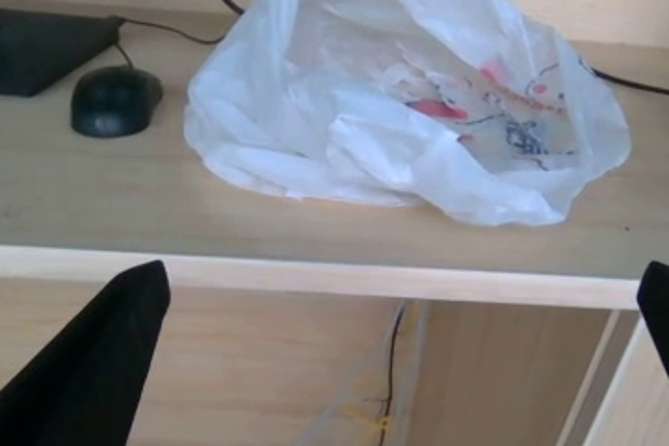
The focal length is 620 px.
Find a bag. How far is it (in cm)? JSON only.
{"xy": [313, 90], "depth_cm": 31.7}
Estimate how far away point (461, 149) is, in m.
0.30
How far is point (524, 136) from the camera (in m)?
0.45
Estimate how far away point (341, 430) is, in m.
1.07
